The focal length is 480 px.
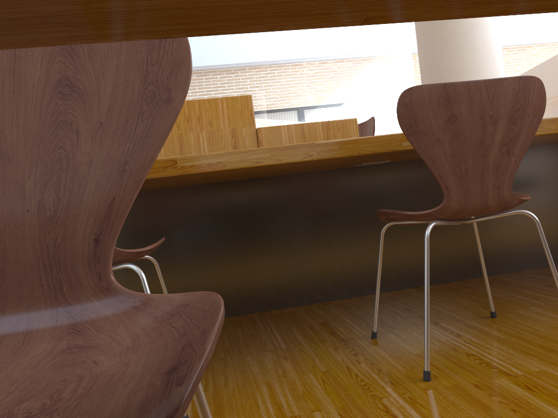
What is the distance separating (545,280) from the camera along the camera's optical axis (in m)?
1.98

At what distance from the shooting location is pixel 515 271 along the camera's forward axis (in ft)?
7.19

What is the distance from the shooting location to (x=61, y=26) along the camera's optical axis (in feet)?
0.67

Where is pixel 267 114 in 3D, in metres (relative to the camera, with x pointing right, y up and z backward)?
(-0.16, 1.34, -6.79)

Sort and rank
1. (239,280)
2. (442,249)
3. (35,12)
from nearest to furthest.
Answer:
(35,12) → (239,280) → (442,249)

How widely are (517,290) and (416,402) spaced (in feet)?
3.44

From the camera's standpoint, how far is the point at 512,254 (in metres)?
2.19

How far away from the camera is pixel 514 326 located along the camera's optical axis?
4.76 feet

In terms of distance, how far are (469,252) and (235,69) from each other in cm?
524

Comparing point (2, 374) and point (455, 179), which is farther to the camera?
point (455, 179)

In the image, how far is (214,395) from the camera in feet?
3.94

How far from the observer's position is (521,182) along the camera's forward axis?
2.19 metres

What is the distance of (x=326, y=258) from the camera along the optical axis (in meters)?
2.05

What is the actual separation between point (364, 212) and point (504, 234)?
0.66 m

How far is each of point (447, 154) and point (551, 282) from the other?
43.5 inches

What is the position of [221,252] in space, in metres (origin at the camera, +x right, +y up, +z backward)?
(-0.24, -0.18, -1.98)

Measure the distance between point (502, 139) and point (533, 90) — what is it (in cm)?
14

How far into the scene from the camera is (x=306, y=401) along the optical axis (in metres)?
1.10

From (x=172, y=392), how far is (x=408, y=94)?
1030 mm

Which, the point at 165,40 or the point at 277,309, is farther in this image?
the point at 277,309

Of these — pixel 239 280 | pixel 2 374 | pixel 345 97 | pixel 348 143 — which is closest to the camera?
pixel 2 374

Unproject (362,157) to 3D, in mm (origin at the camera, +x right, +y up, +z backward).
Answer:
(249, 153, -1439)

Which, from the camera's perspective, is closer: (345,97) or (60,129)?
(60,129)
